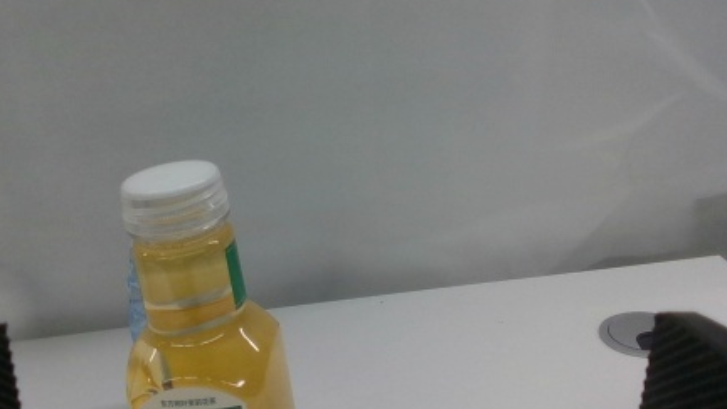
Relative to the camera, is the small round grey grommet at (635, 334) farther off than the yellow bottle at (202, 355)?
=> yes
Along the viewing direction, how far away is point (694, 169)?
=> 65.4 cm
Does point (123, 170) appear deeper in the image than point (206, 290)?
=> yes
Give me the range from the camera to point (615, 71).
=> 61.2 cm
